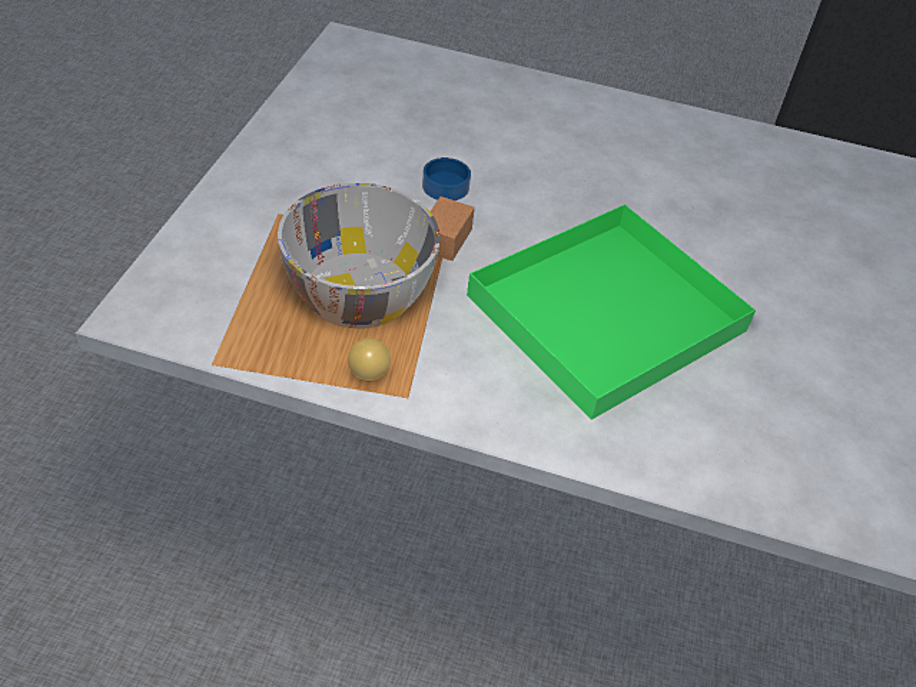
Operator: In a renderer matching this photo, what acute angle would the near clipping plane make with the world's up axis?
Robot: ~47 degrees
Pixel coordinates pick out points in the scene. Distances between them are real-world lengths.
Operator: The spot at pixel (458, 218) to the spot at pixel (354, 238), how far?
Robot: ~132 millimeters
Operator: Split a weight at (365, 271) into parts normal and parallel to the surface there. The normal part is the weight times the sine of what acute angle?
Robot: ~90 degrees
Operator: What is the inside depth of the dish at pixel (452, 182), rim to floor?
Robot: ~21 millimeters
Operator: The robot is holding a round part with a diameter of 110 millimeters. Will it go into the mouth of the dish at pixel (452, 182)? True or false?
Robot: False
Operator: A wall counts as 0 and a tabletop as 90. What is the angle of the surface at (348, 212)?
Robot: ~14 degrees
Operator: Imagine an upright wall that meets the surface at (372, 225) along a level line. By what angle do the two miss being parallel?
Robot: ~19 degrees
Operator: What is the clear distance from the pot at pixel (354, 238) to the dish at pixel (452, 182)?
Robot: ~118 millimeters
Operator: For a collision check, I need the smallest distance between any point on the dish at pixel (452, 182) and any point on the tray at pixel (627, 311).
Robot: ~152 millimeters
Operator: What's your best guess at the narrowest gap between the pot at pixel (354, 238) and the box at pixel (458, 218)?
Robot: ~19 millimeters
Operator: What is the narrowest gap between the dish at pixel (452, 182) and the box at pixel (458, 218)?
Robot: ~39 millimeters
